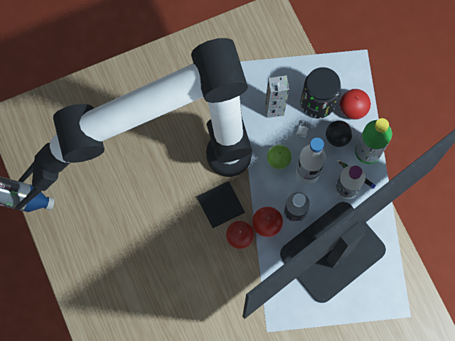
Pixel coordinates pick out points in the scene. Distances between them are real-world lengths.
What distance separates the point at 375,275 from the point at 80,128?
0.818 metres

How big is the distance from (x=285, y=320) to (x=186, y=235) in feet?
1.033

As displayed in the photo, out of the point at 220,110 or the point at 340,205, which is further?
the point at 340,205

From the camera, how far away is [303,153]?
200.4 cm

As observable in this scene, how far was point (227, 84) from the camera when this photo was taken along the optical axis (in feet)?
5.168

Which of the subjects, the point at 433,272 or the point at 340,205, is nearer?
the point at 340,205

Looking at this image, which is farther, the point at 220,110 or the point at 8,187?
the point at 8,187

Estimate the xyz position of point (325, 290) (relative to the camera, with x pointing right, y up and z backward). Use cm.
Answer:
(23.4, -28.7, -206.1)

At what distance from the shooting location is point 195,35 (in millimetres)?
2259

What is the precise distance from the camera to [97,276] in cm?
207.9

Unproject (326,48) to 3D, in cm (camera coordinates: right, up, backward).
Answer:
(35.3, 43.4, -306.0)

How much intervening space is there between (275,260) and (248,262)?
6.6 cm

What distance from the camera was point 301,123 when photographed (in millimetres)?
2179

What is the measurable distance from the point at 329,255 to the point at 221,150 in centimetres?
35.4

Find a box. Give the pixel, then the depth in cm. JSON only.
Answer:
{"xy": [276, 96], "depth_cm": 205.3}

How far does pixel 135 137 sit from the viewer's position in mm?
2179

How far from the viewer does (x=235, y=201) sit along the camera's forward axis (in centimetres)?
212.8

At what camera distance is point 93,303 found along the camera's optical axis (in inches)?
81.12
